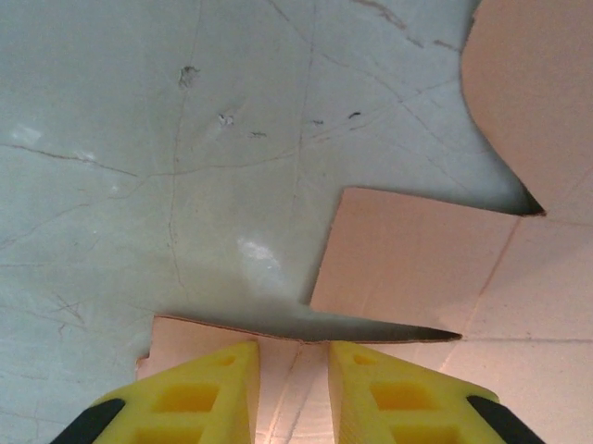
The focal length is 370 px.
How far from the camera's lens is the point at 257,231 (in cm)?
8.3

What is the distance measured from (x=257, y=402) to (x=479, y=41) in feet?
0.303

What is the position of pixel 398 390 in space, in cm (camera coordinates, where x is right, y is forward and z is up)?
(2.1, 7.1, -3.3)

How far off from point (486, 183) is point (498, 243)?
16 millimetres

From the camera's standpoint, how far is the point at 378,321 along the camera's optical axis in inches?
4.04

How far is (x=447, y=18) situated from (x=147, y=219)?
0.230 ft

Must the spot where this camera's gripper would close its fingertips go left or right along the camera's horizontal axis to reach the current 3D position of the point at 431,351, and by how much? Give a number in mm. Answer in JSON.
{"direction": "right", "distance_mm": 40}

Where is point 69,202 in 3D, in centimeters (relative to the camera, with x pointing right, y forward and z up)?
(-4.4, 7.2, 0.4)

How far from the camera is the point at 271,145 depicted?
7.3 cm

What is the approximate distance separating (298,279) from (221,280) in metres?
0.019

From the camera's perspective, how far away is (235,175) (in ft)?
0.246

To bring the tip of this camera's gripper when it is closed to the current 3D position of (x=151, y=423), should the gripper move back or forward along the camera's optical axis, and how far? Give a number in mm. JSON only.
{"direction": "back", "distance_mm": 36}

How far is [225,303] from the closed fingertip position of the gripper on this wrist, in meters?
0.023

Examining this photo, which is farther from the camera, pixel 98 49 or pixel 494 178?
pixel 494 178

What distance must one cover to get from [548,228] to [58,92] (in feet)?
0.363

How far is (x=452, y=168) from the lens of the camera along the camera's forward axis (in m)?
0.082

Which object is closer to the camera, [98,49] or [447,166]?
[98,49]

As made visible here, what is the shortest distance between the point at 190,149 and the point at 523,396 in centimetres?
13.4

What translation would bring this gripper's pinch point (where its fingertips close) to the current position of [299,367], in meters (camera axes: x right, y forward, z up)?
(0.002, 0.011, -0.006)

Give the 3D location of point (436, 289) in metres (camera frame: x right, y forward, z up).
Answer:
(0.038, 0.094, -0.017)

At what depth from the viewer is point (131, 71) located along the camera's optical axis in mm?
62

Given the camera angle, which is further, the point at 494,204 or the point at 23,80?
the point at 494,204

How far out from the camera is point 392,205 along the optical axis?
0.083m

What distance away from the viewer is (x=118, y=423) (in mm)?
57

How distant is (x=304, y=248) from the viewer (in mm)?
87
